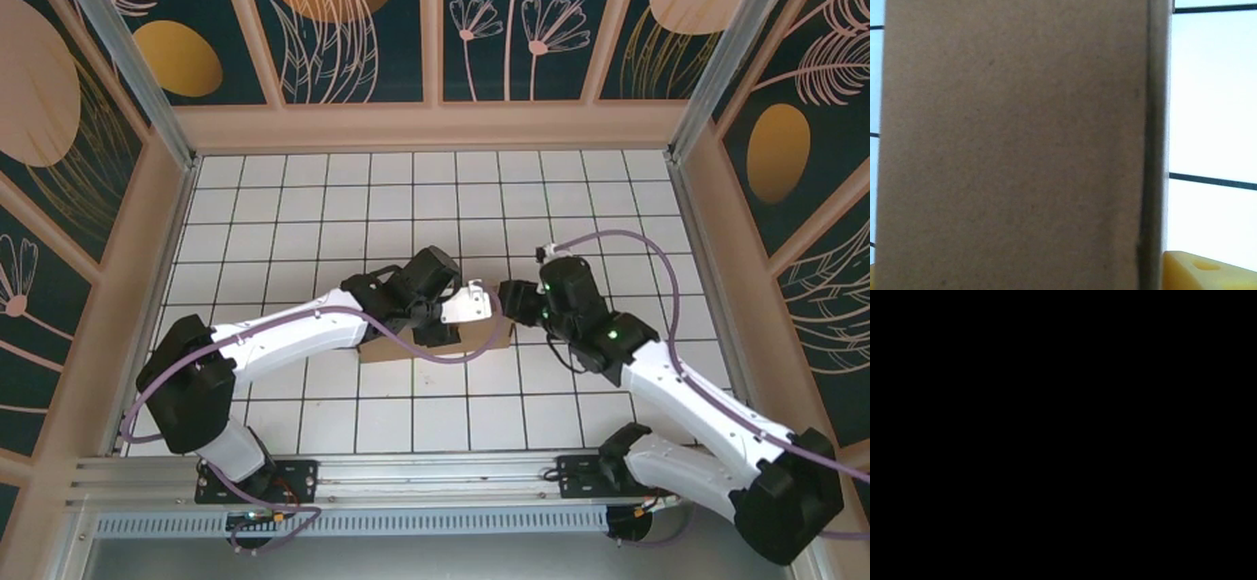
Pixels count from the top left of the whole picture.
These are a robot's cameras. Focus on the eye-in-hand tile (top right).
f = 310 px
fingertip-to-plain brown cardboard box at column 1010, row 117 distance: 5.2 cm
